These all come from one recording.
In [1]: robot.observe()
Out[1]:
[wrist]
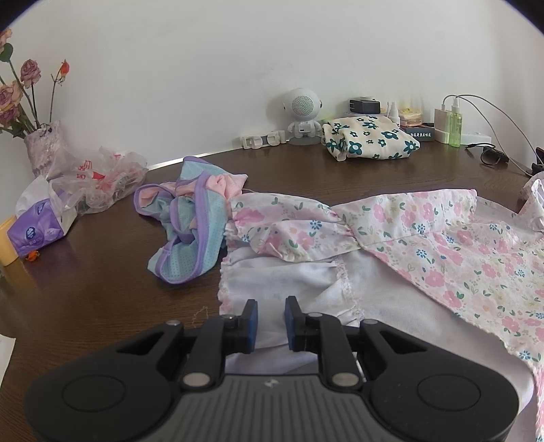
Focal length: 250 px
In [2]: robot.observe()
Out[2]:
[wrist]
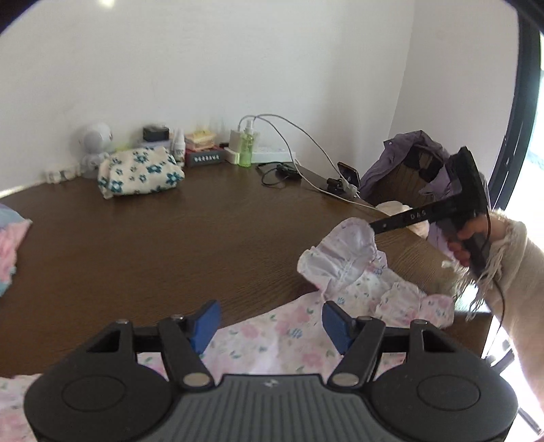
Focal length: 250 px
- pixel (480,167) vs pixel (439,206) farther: pixel (480,167)
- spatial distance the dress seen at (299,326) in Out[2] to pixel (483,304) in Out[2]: 0.354 m
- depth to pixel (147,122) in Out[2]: 0.543 m
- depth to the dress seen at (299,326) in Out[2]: 0.240 m
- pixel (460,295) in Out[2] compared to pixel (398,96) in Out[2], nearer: pixel (460,295) in Out[2]
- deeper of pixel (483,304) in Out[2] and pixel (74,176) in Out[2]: pixel (74,176) in Out[2]
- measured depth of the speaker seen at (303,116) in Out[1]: 0.500 m
